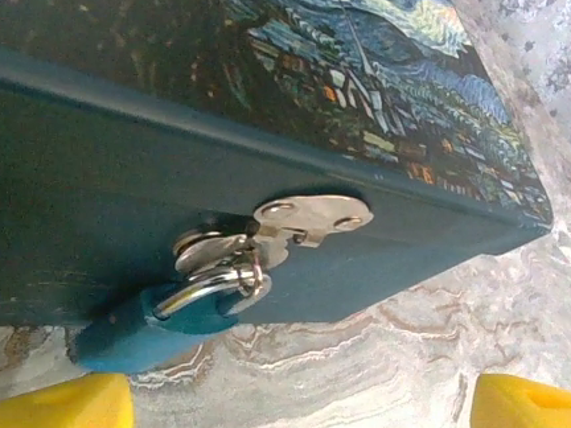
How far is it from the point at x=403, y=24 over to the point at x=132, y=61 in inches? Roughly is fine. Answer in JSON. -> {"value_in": 3}
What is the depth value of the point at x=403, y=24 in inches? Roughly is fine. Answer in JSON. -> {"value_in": 5}
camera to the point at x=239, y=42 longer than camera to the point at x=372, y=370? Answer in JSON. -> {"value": false}
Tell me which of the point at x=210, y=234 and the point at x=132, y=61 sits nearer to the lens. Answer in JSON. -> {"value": "point at x=132, y=61"}
